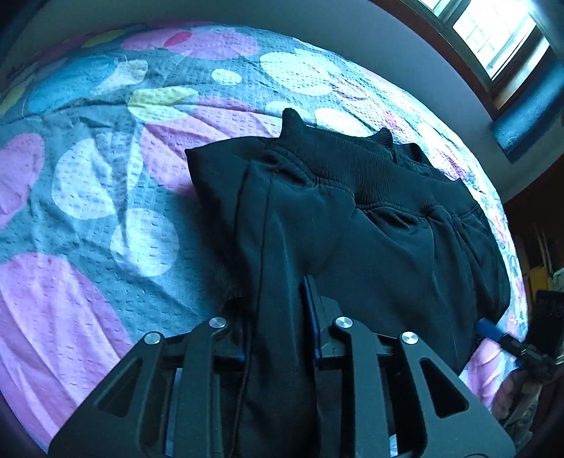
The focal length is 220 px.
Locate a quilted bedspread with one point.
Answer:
(88, 197)

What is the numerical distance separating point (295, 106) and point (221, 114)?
0.09 m

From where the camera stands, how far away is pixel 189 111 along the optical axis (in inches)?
6.47

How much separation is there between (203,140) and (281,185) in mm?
82

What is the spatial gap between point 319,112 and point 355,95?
0.12m

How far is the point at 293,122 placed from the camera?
16.6cm

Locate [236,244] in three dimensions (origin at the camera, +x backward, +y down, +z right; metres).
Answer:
(-0.108, 0.009, -0.023)

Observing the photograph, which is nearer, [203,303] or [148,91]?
[203,303]

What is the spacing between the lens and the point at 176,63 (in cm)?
18.8

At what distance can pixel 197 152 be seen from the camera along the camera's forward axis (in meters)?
0.14

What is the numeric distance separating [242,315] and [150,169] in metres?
0.12

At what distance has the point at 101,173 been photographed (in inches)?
4.49

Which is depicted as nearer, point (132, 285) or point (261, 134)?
point (132, 285)

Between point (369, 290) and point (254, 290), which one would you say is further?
point (369, 290)

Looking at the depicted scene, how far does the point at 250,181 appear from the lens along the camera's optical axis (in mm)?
127

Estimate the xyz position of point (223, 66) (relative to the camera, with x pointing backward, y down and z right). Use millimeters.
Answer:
(-209, -203, -73)

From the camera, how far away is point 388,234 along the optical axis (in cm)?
15.8

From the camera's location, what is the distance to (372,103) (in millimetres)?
297
